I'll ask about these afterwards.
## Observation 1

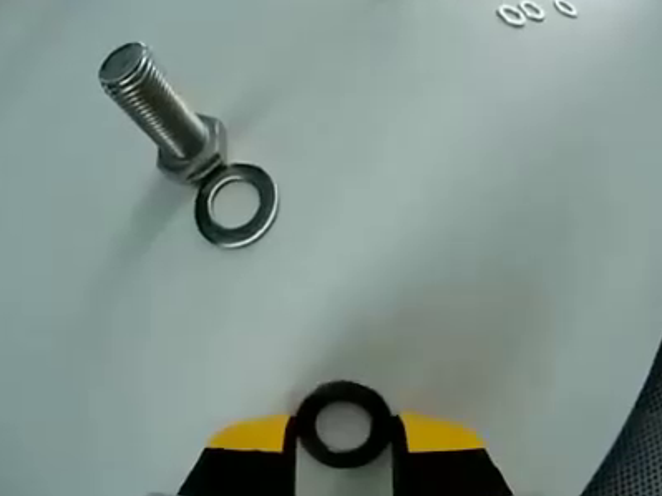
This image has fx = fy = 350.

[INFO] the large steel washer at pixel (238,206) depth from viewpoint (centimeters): 14
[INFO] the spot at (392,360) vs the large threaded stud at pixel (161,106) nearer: large threaded stud at pixel (161,106)
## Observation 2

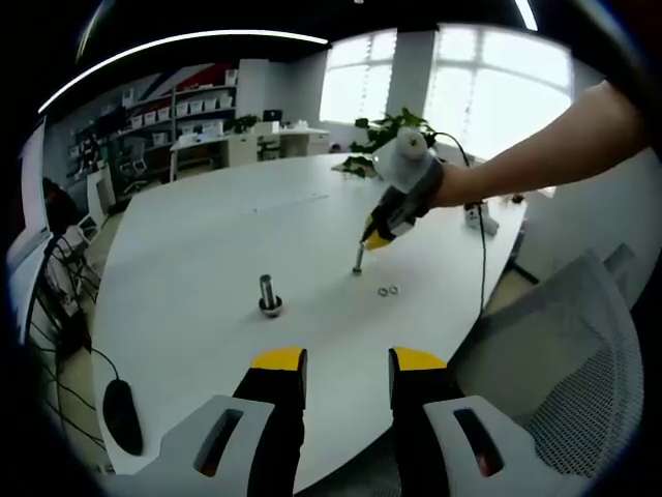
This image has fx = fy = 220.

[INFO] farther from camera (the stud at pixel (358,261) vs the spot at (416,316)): stud at pixel (358,261)
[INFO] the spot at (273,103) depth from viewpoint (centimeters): 434
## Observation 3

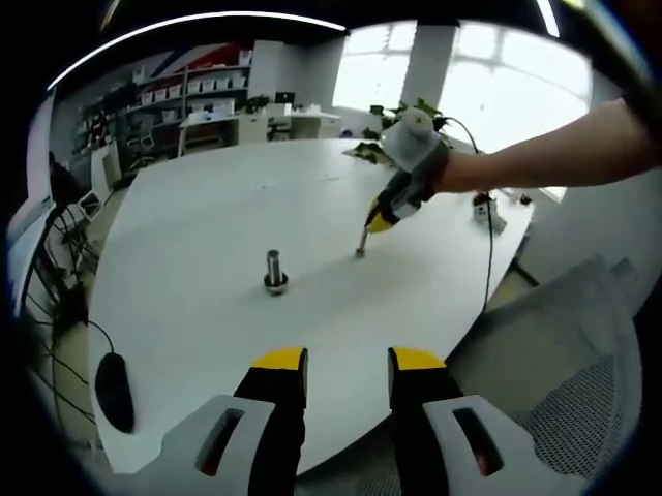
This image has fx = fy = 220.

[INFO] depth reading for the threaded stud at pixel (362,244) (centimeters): 40
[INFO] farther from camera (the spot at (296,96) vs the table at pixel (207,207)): spot at (296,96)
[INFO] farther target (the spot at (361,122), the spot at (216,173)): spot at (361,122)
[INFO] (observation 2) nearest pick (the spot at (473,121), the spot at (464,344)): spot at (464,344)
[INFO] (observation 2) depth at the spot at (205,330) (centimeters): 26
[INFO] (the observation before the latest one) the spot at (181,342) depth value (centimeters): 24
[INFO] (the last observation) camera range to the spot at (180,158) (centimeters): 74
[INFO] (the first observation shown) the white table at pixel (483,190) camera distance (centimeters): 14
